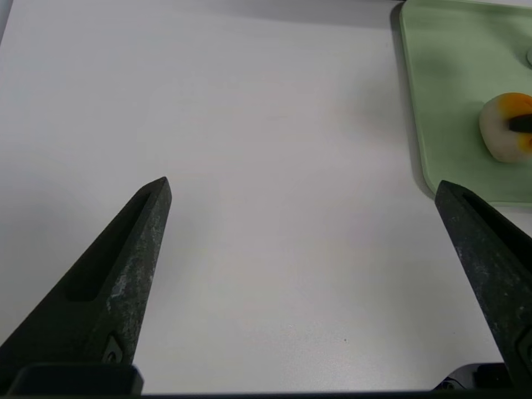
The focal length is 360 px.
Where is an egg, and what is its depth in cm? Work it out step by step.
Position in the image: (501, 139)
Edges: (509, 92), (513, 162)
Span in pixels = √((513 − 509)² + (162 − 92)²) = 70 px
True span ≈ 7.0 cm
Depth = focal length × true span ÷ span in pixels = 360 × 7.0 ÷ 70 = 36.0 cm
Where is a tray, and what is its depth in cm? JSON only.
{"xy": [456, 66], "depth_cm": 41.6}
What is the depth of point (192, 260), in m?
0.31
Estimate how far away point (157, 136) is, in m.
0.34
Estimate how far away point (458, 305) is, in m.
0.32
